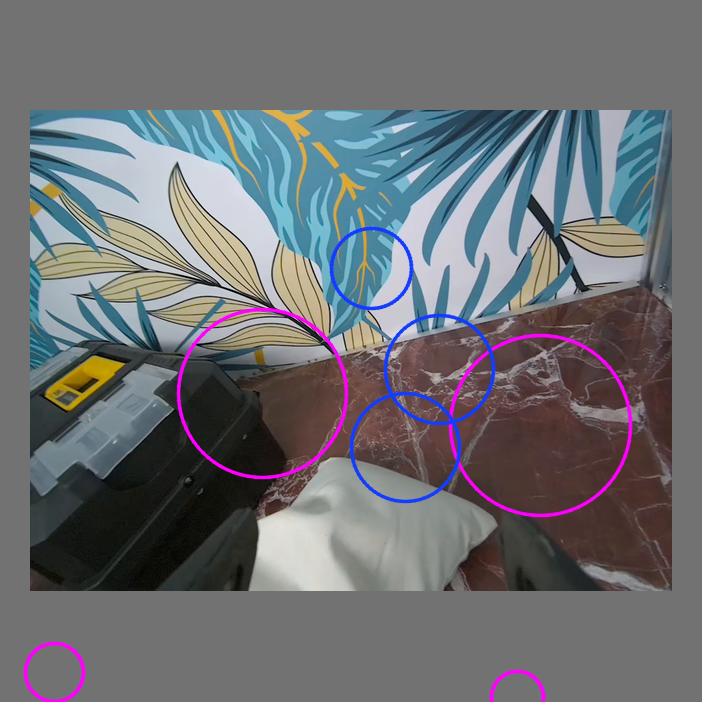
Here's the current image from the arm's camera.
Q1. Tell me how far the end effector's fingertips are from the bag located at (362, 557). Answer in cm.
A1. 15.8 cm

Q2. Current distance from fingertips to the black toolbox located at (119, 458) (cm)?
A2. 28.7 cm

